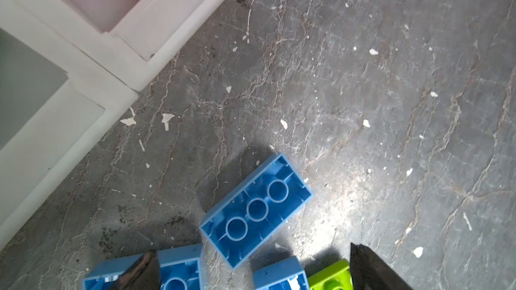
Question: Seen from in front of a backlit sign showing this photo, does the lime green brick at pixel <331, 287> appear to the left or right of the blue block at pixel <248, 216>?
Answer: Right

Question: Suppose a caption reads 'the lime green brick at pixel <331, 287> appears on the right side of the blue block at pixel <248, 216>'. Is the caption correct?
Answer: Yes

